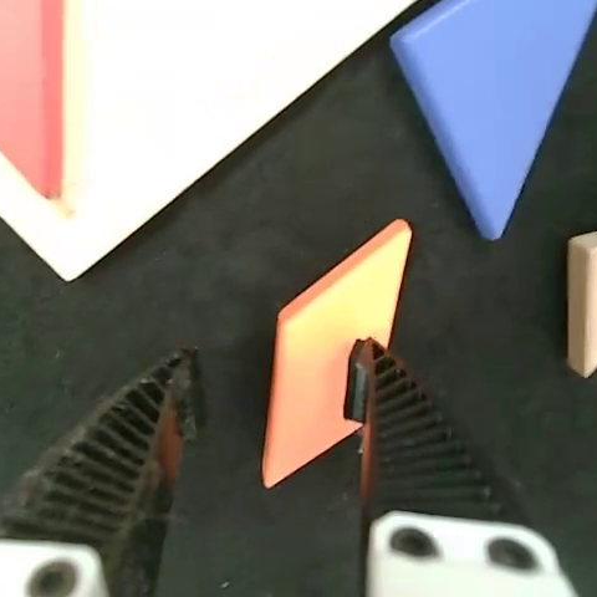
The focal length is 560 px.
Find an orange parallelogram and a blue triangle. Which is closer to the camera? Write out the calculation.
Orange parallelogram: at (347, 307), depth ≈ 13.3 cm
Blue triangle: at (485, 65), depth ≈ 10.7 cm
Comparison: 10.7 < 13.3
Answer: blue triangle
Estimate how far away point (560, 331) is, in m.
0.143
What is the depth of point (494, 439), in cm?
15.7
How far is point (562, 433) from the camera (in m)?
0.157
